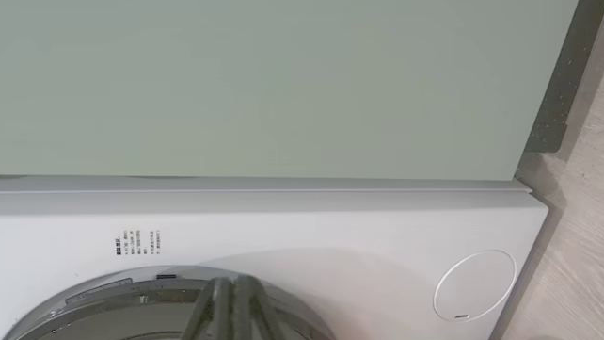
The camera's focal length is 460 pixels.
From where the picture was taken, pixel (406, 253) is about 57.7 centimeters away.
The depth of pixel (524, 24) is 52.2 centimeters.
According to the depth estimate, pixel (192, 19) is 43.0 centimeters from the camera.
